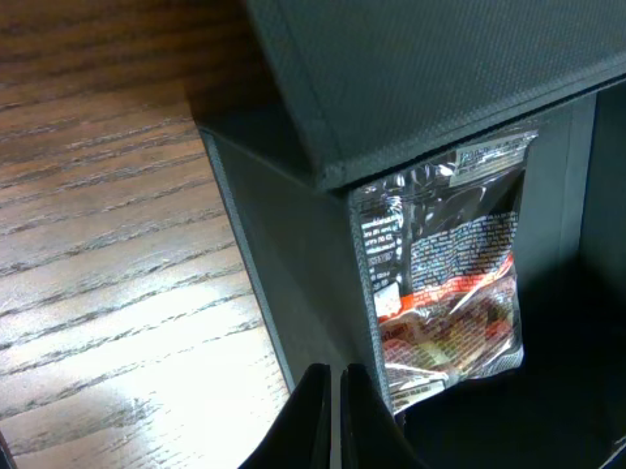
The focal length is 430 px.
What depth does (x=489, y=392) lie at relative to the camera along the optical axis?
22.7cm

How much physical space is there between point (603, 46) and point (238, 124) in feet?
0.29

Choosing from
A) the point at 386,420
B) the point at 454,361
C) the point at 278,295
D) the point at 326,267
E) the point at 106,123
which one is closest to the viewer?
the point at 386,420

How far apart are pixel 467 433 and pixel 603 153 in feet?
0.53

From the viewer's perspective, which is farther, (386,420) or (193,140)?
(193,140)

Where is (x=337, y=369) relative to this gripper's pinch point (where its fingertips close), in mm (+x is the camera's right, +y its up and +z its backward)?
(3, -4, -22)

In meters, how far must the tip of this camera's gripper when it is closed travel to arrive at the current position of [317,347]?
0.03

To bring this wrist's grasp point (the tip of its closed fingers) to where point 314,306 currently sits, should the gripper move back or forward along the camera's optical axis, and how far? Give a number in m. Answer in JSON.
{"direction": "forward", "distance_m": 0.018}

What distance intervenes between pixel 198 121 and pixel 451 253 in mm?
116

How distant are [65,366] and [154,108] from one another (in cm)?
8.6

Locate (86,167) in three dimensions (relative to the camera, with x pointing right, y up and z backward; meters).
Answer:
(-0.063, 0.019, -0.120)

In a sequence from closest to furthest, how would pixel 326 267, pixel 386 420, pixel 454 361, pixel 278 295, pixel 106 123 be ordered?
1. pixel 386 420
2. pixel 326 267
3. pixel 106 123
4. pixel 278 295
5. pixel 454 361

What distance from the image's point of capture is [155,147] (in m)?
0.13

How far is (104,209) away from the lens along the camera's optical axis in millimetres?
126

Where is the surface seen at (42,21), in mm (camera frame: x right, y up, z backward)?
(-65, 52, -105)

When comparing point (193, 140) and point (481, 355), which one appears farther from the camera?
point (481, 355)

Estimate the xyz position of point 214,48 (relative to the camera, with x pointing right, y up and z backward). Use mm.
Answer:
(-28, 54, -124)

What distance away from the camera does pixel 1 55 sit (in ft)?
0.34

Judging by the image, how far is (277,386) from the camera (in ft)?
0.60

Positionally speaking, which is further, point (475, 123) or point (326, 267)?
point (326, 267)

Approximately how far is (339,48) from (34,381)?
13.6 centimetres

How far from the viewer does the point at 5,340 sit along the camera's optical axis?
12.7 centimetres

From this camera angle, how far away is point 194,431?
0.563 feet

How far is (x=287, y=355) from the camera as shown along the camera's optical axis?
0.17 metres

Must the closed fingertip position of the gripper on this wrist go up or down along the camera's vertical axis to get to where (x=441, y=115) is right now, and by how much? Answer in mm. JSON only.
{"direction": "up", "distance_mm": 53}

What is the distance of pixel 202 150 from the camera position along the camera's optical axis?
0.13 meters

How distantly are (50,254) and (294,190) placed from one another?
0.261ft
